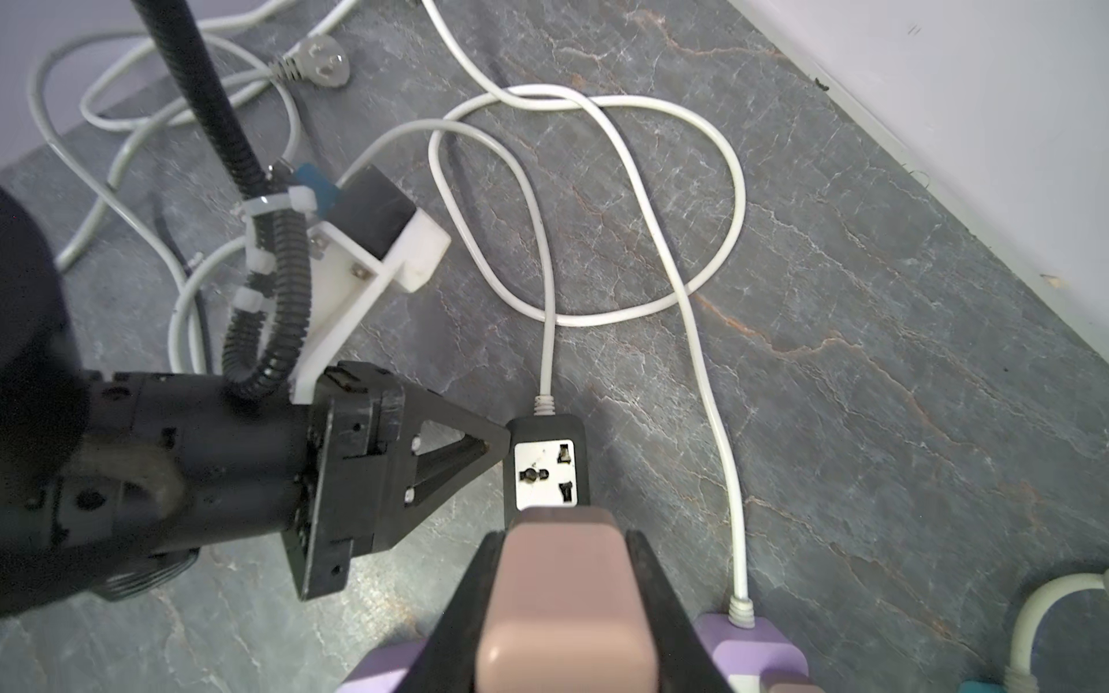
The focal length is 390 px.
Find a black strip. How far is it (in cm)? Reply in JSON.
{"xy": [546, 429], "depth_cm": 22.8}
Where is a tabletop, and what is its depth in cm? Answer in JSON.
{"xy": [841, 360], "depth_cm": 26.6}
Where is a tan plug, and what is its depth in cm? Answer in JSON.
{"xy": [565, 606], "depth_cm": 6.3}
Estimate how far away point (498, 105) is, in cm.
32.0
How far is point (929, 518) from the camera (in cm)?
24.2
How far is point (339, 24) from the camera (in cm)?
34.2
